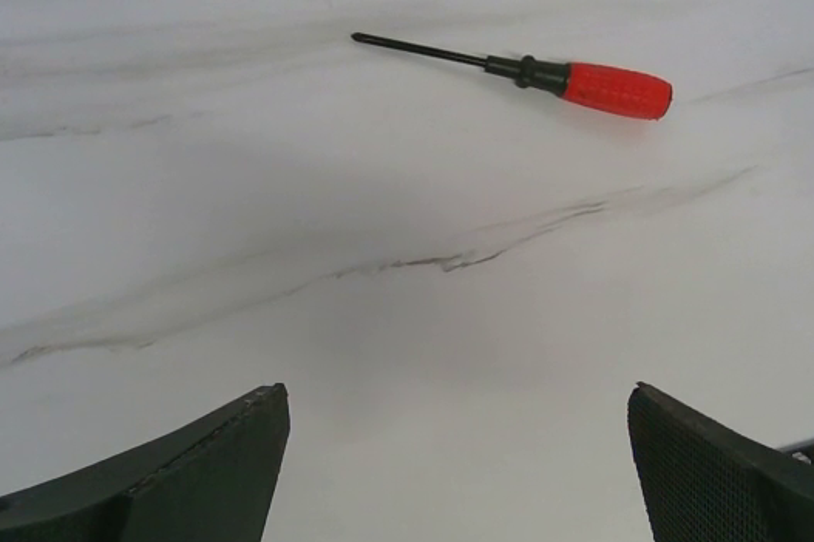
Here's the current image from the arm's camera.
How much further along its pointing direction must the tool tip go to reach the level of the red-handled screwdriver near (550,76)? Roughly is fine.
around 21 centimeters
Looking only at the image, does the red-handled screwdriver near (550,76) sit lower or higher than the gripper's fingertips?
higher
